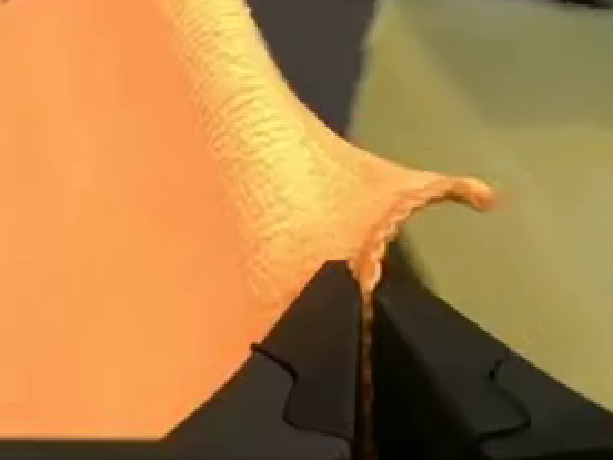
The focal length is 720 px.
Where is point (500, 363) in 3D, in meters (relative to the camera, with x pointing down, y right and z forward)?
(0.013, 0.019, 0.074)

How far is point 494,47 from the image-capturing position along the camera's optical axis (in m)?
0.326

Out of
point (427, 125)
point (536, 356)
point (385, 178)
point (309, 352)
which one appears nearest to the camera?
point (309, 352)

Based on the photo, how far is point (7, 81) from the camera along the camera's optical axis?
25.9cm

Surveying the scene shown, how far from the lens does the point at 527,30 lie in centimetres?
32.6

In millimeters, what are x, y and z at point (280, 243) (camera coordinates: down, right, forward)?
(2, -4, 119)

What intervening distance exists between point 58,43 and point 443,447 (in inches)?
8.74

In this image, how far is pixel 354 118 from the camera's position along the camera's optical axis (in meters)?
0.315

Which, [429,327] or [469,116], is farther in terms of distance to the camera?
[469,116]

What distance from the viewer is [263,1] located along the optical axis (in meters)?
0.381

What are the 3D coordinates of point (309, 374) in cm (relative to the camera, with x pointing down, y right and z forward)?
(1.4, 0.0, 7.1)

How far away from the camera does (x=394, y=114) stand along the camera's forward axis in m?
0.280

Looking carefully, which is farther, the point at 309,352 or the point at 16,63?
the point at 16,63

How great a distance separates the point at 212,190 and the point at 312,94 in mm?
206

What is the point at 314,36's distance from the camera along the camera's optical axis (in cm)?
37.3

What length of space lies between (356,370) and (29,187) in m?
0.183

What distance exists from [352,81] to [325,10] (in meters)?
0.065

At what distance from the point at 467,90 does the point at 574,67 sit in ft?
0.201

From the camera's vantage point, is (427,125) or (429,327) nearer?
(429,327)

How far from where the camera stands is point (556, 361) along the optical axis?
0.213 metres

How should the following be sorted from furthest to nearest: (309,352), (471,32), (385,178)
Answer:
1. (471,32)
2. (385,178)
3. (309,352)

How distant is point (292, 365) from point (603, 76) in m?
0.347

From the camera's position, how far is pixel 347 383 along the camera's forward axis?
0.070m
